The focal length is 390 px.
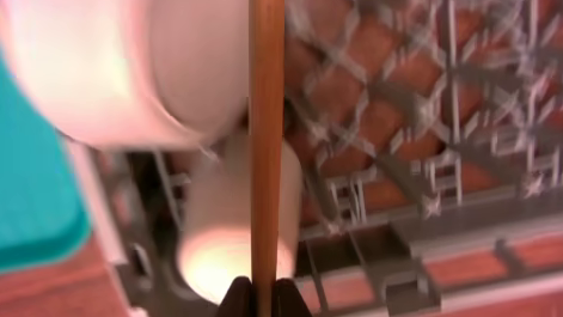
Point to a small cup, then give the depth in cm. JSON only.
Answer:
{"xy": [234, 242], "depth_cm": 17.8}

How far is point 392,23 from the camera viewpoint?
0.810ft

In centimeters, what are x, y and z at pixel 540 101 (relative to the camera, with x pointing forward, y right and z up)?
(27.0, 17.6, 3.9)

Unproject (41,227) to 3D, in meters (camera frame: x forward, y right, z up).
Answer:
(0.285, -0.183, -0.053)

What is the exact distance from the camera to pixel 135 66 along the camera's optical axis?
130 millimetres

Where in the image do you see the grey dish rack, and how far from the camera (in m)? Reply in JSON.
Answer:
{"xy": [457, 122], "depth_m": 0.271}

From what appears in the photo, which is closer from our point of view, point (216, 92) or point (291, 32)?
point (216, 92)

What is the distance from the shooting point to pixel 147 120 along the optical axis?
143 mm

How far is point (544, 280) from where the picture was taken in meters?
0.221

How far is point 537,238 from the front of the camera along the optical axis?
0.818 ft

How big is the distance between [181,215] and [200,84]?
0.464ft

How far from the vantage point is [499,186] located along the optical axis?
11.44 inches

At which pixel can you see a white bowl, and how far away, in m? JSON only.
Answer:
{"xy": [134, 38], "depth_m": 0.126}

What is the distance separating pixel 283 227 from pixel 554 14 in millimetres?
221

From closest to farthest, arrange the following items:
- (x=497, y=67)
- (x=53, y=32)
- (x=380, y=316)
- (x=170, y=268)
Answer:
1. (x=53, y=32)
2. (x=380, y=316)
3. (x=170, y=268)
4. (x=497, y=67)

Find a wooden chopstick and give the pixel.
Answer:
(265, 111)

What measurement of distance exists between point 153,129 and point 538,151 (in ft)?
0.877

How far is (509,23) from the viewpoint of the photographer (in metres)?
0.252

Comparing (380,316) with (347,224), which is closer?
(380,316)

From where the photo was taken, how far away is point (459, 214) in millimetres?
281

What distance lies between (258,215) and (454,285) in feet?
0.598
